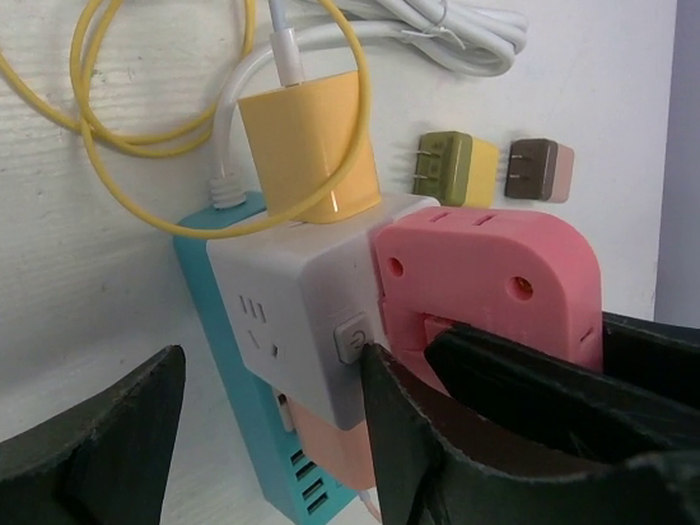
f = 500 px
For a time-of-flight sensor at the lens, would the yellow plug @ (x=299, y=124) or the teal power strip @ (x=297, y=487) return its echo earlier? Answer the yellow plug @ (x=299, y=124) or the teal power strip @ (x=297, y=487). -> The yellow plug
A robot must reject the incorrect claim about distance to the camera. Which does it reject: the yellow plug @ (x=299, y=124) is nearer or the teal power strip @ (x=297, y=487) is nearer? -> The teal power strip is nearer
